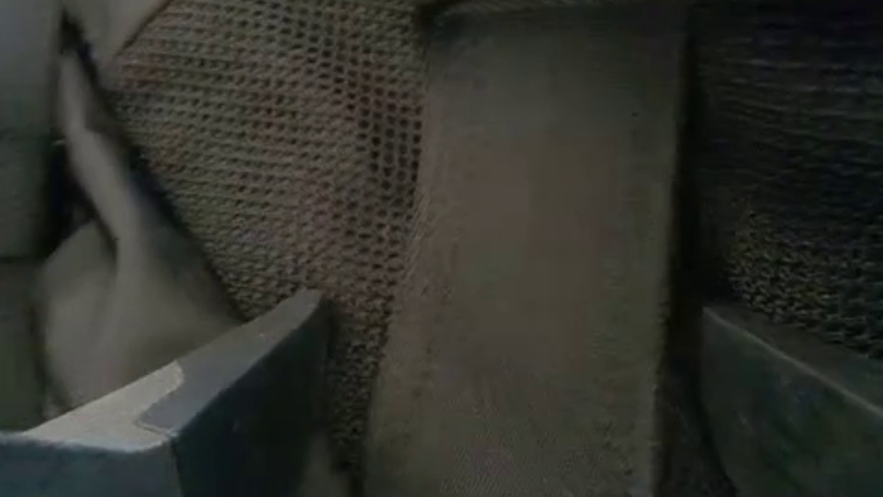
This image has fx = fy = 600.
(1) Please tell me if, in the camera image, the end effector must shift up or down to be aimed at the backpack seen at [532, 255].
Options: up | down
Solution: up
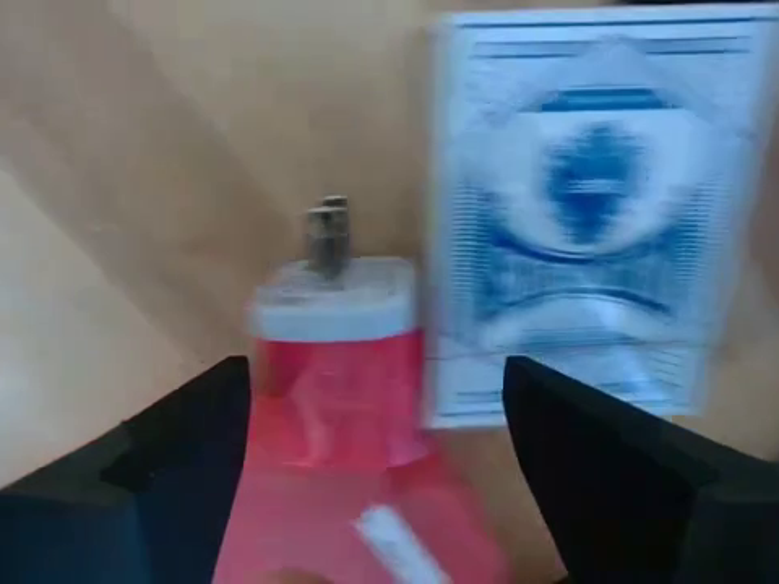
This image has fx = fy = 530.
(2) Please tell me if, in the camera image, the end effector must shift up or down to be aimed at the blue-patterned card box seen at [591, 211].
Options: down | up
Solution: up
